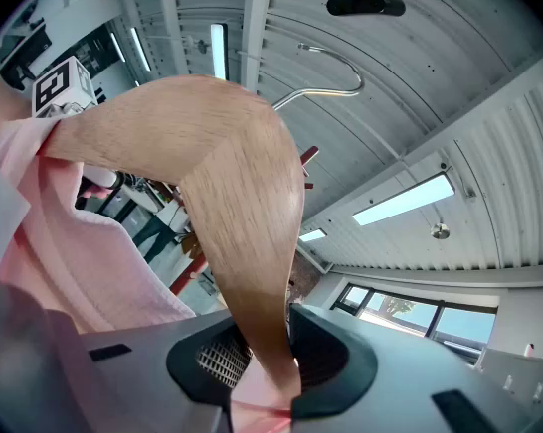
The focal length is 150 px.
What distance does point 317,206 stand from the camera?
2841 millimetres

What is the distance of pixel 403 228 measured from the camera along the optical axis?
63.98 inches

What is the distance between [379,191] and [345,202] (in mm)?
454

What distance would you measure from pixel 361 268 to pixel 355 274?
209 millimetres

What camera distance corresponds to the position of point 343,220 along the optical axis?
2.555 metres

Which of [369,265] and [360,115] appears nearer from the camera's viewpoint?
[360,115]

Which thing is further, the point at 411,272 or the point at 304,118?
the point at 411,272

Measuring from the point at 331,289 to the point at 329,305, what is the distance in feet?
1.478

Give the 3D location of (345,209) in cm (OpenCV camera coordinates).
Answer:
(120.1, -13.2, 228.7)

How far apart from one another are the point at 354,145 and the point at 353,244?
2155 millimetres

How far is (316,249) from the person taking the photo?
4524 mm

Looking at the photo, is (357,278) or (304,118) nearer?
(304,118)

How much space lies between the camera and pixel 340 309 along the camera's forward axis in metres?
3.201

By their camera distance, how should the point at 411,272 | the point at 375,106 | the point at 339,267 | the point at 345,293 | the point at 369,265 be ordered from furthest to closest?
the point at 339,267
the point at 345,293
the point at 369,265
the point at 411,272
the point at 375,106

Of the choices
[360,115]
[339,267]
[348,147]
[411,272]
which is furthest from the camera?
[339,267]

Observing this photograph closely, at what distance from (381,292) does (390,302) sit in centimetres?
37.7

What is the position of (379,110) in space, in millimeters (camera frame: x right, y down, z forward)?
(908, -922, 976)

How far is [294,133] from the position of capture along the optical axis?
1.883 meters

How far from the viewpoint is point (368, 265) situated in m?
2.985

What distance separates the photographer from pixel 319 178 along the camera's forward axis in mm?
2216

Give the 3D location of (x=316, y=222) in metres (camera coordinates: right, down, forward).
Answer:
(1.036, 0.143, 3.343)

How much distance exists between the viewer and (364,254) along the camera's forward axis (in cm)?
281.6

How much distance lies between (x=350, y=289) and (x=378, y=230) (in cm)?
234.6
